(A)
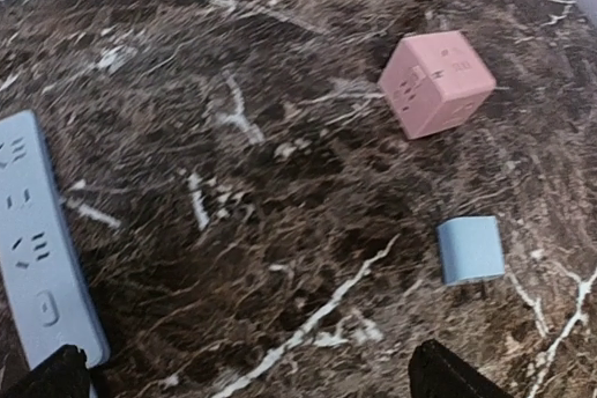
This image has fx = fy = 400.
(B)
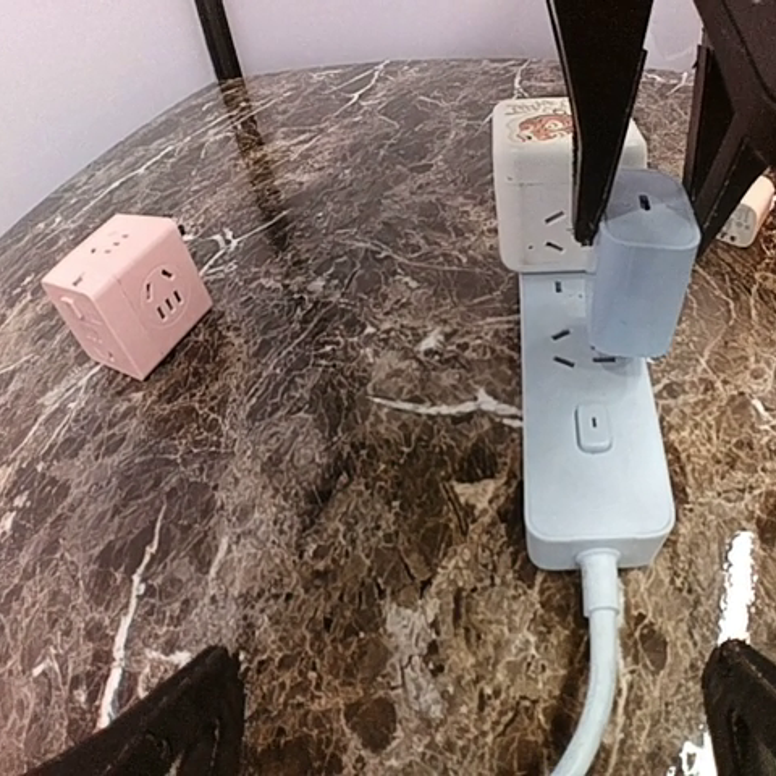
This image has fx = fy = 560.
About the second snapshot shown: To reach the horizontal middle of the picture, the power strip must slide left.
